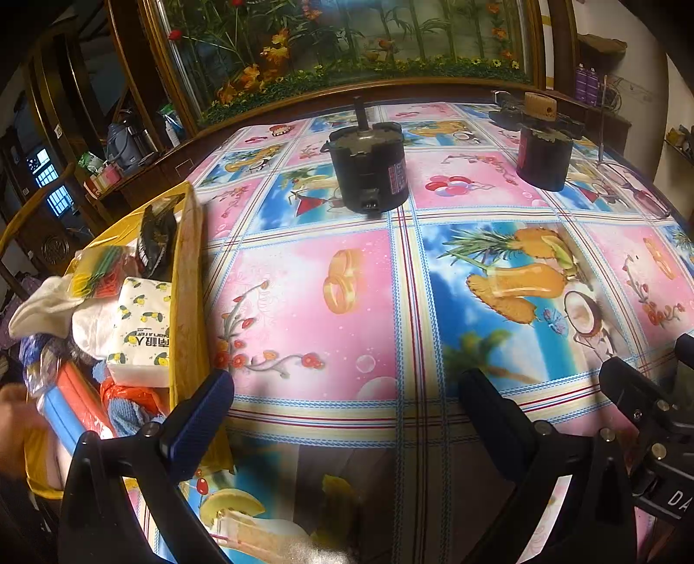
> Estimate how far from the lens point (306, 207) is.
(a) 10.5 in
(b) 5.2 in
(a)
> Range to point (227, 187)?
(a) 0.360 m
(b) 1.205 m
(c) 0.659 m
(a)
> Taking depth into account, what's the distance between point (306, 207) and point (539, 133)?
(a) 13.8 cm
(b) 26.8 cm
(b)
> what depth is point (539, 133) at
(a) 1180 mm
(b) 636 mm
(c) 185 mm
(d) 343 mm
(c)
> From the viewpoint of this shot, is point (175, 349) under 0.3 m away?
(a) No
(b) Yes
(b)
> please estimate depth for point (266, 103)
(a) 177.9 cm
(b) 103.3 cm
(b)
